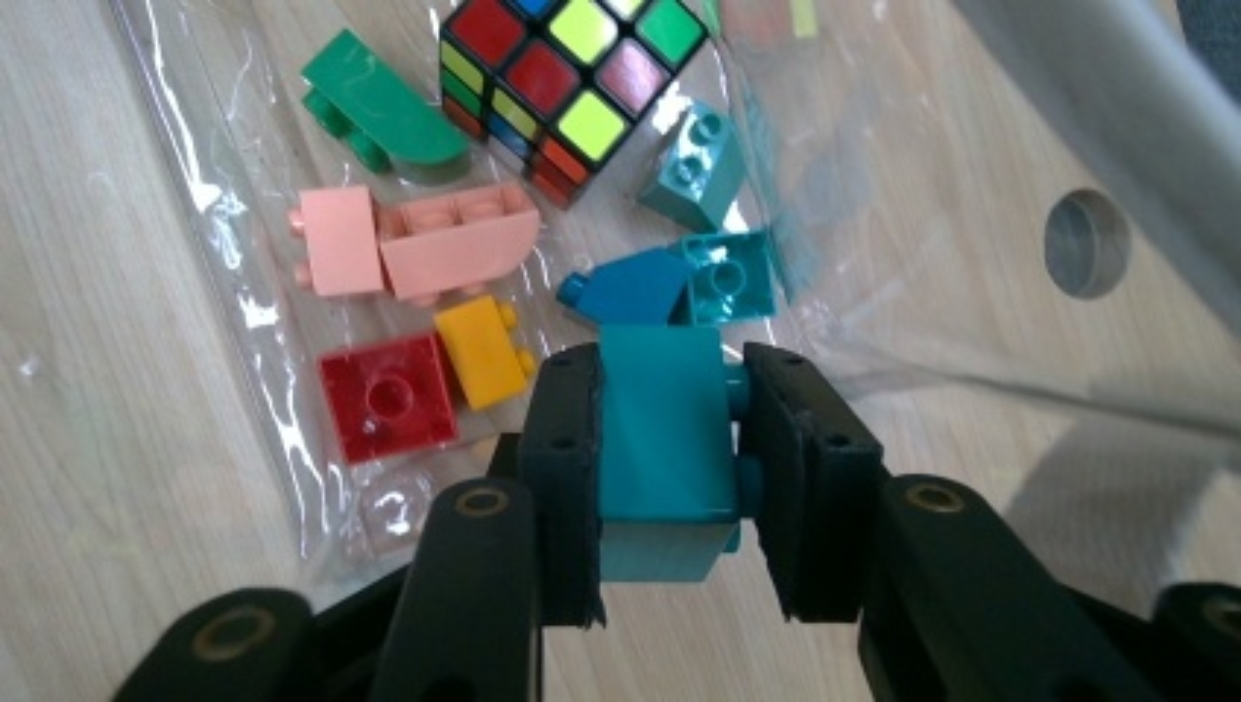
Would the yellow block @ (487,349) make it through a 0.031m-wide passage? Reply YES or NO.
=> YES
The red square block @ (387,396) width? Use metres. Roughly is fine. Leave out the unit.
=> 0.04
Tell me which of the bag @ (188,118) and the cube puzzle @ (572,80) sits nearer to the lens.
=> cube puzzle
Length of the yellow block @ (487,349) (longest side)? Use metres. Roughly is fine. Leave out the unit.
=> 0.03
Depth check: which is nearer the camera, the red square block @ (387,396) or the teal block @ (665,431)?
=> teal block
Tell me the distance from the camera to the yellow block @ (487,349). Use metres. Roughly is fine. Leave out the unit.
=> 0.19
